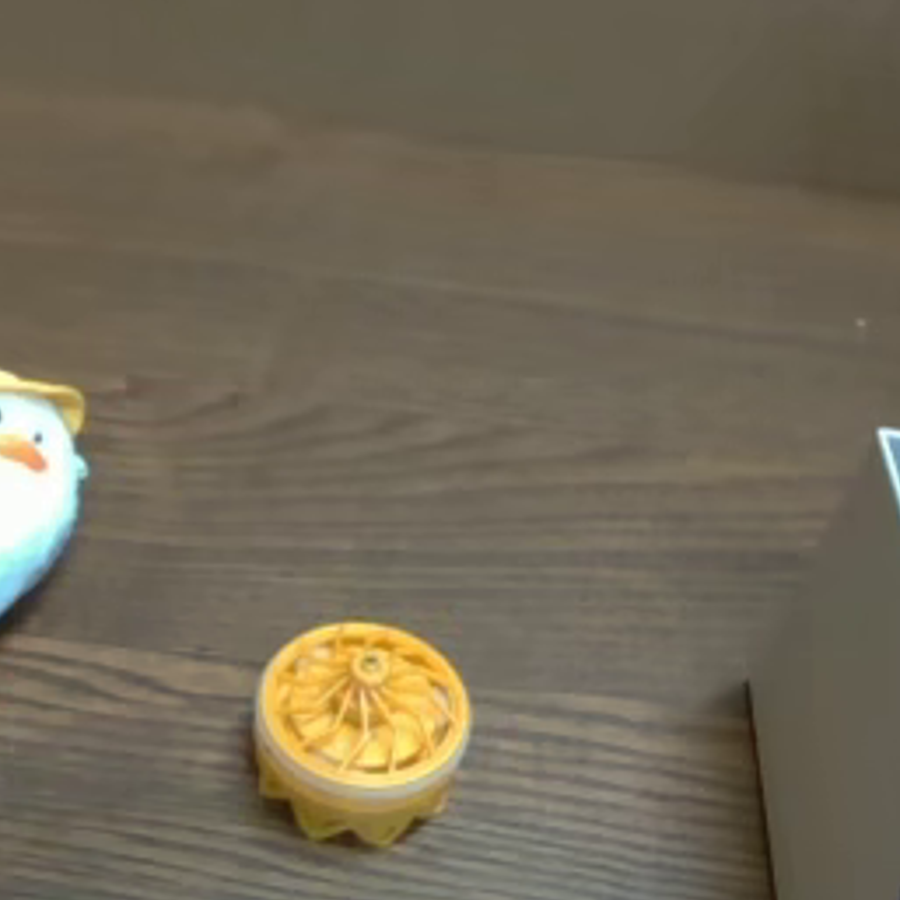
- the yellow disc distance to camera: 27.5 centimeters
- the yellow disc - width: 5.0 centimeters
